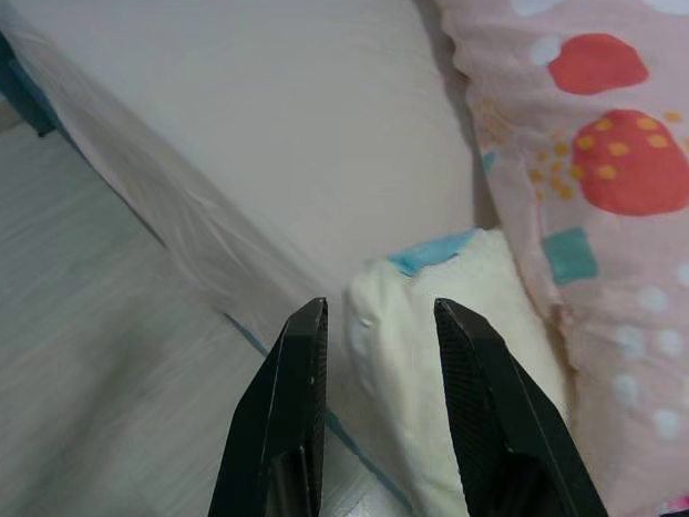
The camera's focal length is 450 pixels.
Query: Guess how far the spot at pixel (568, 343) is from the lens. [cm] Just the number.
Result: 25.2
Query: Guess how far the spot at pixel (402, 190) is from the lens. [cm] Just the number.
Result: 40.9
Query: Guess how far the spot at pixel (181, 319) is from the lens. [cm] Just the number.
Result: 84.3
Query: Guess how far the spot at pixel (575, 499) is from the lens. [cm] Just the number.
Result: 6.4
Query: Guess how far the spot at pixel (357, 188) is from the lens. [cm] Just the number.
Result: 41.6
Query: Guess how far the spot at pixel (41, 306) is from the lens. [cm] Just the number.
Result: 86.2
